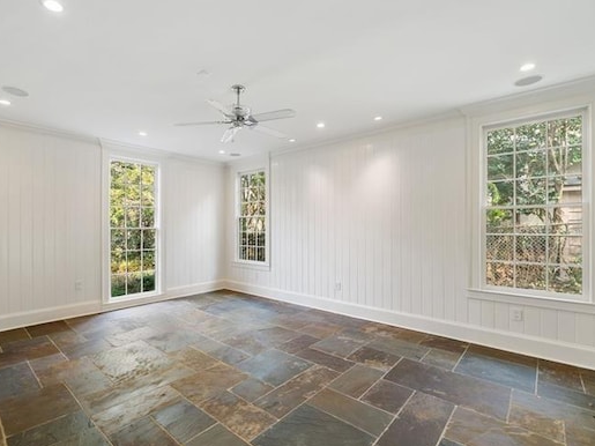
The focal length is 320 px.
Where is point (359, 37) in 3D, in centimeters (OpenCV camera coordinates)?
(44, -132, 232)

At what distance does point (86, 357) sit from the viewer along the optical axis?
121 inches

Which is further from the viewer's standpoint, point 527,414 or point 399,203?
point 399,203

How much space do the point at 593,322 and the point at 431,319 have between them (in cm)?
143

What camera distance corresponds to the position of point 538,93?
3.34m

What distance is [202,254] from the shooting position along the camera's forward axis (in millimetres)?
6150

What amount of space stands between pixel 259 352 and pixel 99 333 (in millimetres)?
2075

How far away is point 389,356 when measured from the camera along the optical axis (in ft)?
10.8

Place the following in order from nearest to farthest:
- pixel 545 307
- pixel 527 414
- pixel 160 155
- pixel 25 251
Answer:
pixel 527 414
pixel 545 307
pixel 25 251
pixel 160 155

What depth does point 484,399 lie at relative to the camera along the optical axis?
99.9 inches

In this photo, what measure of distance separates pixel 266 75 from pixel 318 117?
1.26 metres

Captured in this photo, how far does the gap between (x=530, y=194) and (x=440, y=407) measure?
2449mm

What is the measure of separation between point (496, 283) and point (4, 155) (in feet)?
20.1

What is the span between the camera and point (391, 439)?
2029 millimetres

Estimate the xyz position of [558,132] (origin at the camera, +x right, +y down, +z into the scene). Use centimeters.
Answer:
(262, -92, 341)

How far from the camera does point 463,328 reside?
3.77 meters

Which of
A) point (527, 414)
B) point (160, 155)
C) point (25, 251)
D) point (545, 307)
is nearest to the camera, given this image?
point (527, 414)

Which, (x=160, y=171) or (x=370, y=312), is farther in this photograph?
(x=160, y=171)

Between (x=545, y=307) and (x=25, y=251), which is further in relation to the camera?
(x=25, y=251)

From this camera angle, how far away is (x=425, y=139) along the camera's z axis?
4071mm

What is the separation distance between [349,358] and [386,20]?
2.90 m

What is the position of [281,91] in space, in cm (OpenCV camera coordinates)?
(-17, -130, 318)

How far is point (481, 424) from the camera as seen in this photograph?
222 cm
